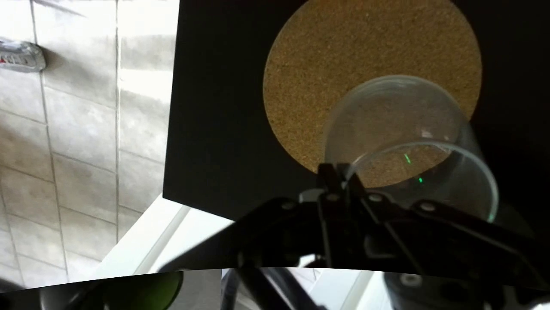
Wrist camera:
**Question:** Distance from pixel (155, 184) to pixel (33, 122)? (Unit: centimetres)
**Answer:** 54.5cm

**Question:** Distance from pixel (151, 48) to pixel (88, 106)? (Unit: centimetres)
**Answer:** 38.4cm

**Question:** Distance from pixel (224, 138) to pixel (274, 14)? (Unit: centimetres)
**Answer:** 13.1cm

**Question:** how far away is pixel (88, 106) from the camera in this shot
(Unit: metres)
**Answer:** 1.219m

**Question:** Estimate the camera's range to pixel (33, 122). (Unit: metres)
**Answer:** 1.303m

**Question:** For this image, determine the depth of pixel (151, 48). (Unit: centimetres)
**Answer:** 106.0cm

